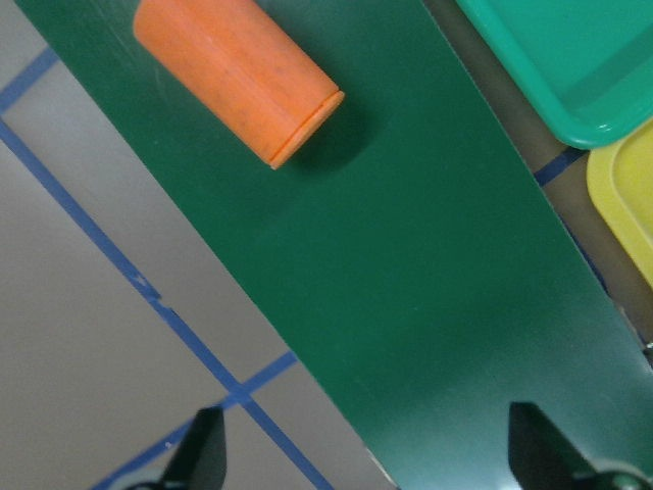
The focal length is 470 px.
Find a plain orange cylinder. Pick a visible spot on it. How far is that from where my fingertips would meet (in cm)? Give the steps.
Where the fingertips would meet: pixel (363, 415), depth ≈ 16.0 cm
Plain orange cylinder: pixel (225, 50), depth ≈ 18.5 cm
Forward = object depth − fingertip depth = 18.5 − 16.0 = 2.5 cm
Right of the fingertips ≈ -5.2 cm
Down from the fingertips ≈ -13.3 cm
Distance = √(forward² + right² + down²) = √(2.5² + (-5.2)² + (-13.3)²) = 14.5 cm
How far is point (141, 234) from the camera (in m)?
0.31
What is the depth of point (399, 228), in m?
0.23
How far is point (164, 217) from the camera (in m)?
0.31
